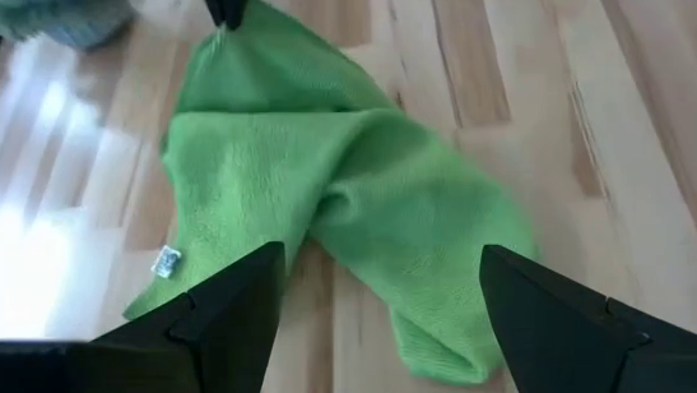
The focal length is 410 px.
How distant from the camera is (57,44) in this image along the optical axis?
467mm

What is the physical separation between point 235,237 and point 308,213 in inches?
2.01

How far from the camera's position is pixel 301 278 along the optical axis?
0.279 metres

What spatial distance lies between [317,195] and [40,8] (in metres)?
0.338

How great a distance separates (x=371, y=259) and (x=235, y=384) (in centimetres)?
17.8

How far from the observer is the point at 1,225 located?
1.178 feet

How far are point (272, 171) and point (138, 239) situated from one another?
0.147 meters

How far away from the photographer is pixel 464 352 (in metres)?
0.218

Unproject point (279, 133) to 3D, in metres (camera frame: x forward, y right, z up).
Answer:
(0.251, -0.042, 0.038)

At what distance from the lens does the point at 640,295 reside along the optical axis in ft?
0.757

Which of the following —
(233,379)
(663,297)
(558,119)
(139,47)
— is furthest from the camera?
(139,47)

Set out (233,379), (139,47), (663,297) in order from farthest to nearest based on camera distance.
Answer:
(139,47)
(663,297)
(233,379)

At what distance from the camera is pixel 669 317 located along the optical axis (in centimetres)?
22.3

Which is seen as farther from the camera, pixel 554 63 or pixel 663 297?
pixel 554 63

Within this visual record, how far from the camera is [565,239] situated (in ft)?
0.832

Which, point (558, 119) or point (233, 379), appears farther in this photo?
point (558, 119)

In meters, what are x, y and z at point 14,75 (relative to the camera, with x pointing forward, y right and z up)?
(0.456, -0.370, 0.134)

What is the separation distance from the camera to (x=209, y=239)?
0.264 metres

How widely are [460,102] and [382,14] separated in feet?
0.411

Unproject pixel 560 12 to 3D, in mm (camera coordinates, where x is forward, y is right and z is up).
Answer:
(333, 174, 152)

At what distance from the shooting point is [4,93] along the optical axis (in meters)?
0.445

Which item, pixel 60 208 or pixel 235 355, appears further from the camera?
pixel 60 208

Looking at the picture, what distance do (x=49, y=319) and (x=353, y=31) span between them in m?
0.339
